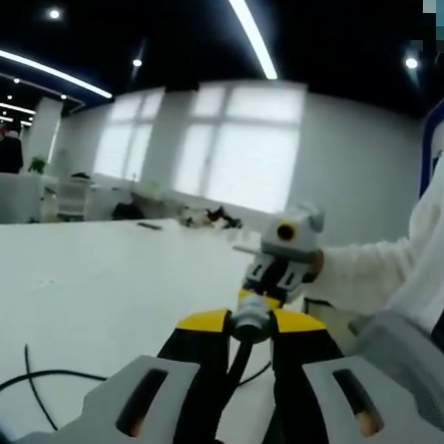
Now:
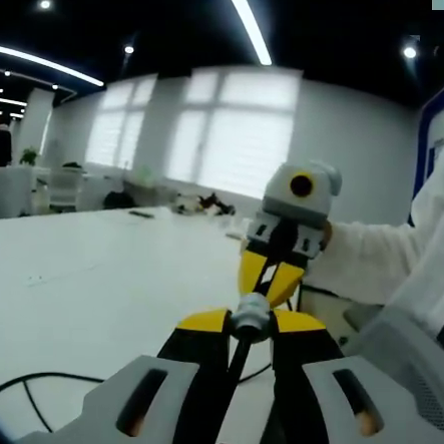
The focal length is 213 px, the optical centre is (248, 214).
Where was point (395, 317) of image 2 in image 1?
[390, 320]
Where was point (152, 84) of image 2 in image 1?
[160, 97]
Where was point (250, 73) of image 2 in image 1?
[256, 88]
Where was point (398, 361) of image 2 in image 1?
[393, 361]
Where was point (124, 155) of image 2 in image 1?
[132, 167]
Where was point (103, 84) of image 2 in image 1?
[111, 96]
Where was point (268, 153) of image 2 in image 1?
[274, 167]
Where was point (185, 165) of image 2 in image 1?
[193, 179]
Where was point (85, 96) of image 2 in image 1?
[93, 108]
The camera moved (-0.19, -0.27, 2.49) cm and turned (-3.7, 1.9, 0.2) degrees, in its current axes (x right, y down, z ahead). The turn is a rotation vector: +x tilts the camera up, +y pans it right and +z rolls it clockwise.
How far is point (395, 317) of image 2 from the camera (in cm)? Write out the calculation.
Same point in image 1: (390, 320)
Lens distortion: too large to triangulate
Depth ≈ 18.4 cm
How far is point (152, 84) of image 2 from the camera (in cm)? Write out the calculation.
Same point in image 1: (160, 97)
Lens distortion: too large to triangulate
Depth ≈ 268.0 cm
